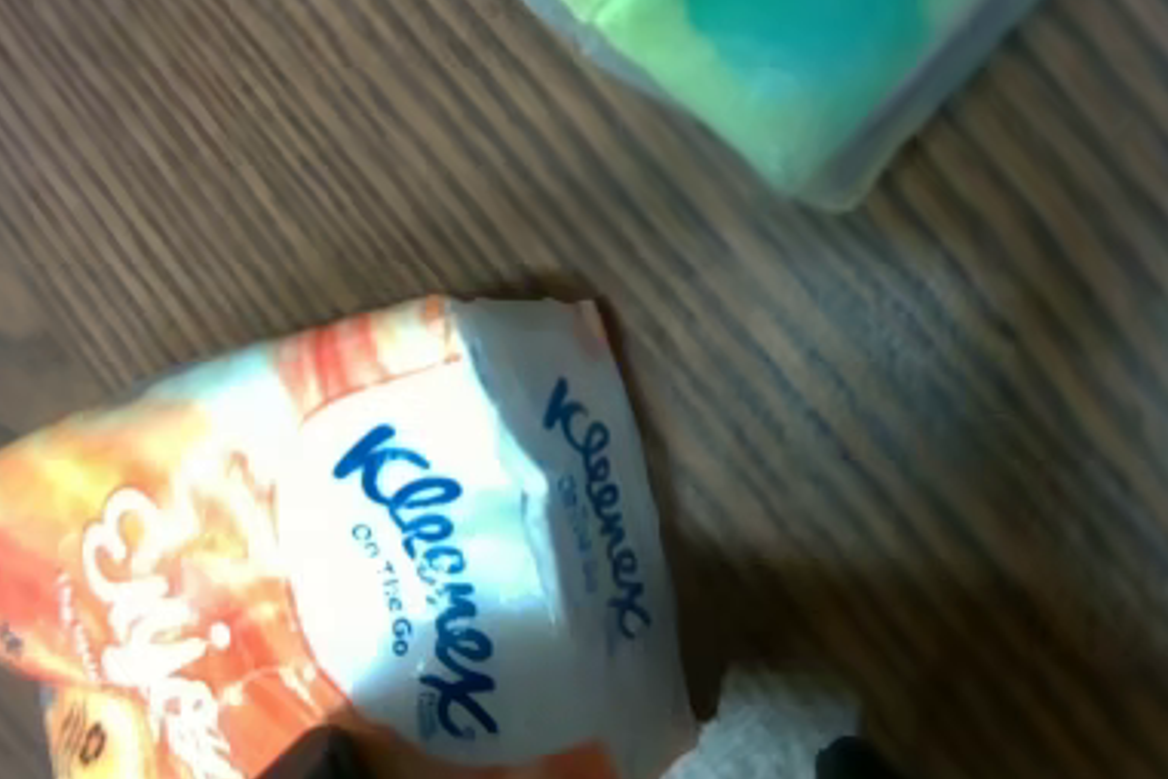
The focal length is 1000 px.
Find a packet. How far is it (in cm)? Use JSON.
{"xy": [332, 535], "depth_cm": 8.7}
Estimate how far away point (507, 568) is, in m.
0.084
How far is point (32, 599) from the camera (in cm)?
10.5
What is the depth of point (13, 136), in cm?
13.8
